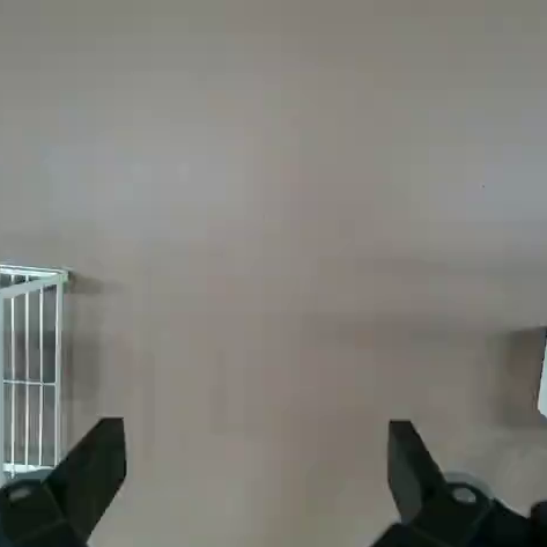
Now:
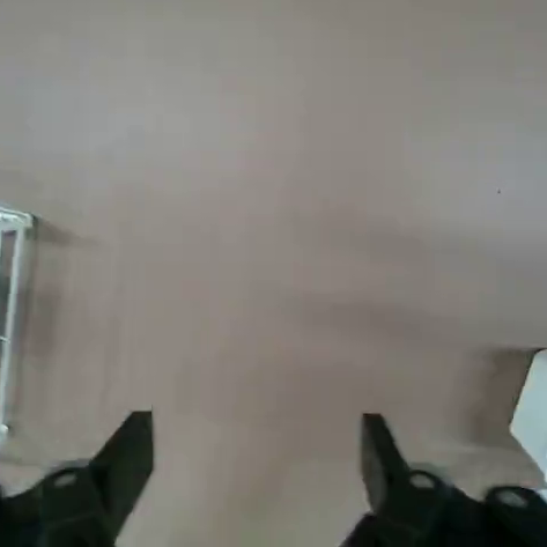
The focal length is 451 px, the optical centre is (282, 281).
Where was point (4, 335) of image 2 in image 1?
[53, 382]
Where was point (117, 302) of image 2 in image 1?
[150, 337]
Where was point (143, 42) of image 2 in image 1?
[145, 106]
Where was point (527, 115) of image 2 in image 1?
[496, 111]
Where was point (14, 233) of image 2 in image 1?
[54, 287]
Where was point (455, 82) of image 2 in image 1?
[424, 94]
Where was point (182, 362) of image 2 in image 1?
[215, 385]
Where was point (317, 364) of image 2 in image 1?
[341, 370]
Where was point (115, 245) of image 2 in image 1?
[142, 286]
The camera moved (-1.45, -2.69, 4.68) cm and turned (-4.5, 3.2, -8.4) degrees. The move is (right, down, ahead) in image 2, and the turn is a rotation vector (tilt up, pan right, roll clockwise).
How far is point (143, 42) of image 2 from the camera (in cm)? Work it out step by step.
Match in image 1: (145, 106)
Lens distortion: small
Corrected for the turn = (145, 106) rotated by (4.5, -3.2, 8.4) degrees = (143, 39)
Parallax in y = 39 - 42 = -3 px, too small to triangulate
Estimated depth ≈ 51.0 cm
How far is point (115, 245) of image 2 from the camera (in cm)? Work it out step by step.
Match in image 1: (142, 286)
Lens distortion: small
Corrected for the turn = (142, 286) rotated by (4.5, -3.2, 8.4) degrees = (117, 228)
Parallax in y = 228 - 245 = -17 px
Pixels from centre = 228 - 281 = -53 px
Depth = (focal length × move down - pixels from centre × move ahead) / parallax = (451 × (-2.69) - (-53) × 4.68) / (-17) = (-1213.19 - (-248.04)) / (-17) = -965.15 / (-17) = 56.8 cm
